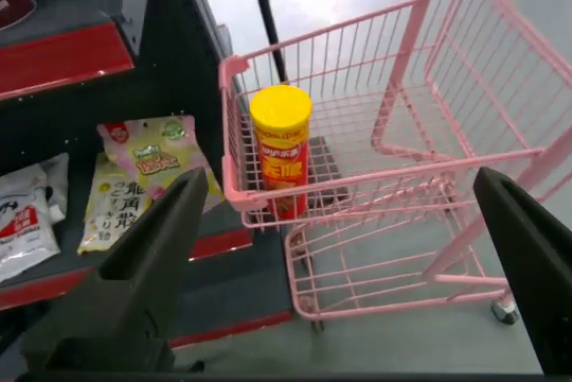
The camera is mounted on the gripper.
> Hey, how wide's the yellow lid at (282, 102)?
67 millimetres
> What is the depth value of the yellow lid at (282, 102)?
389 millimetres
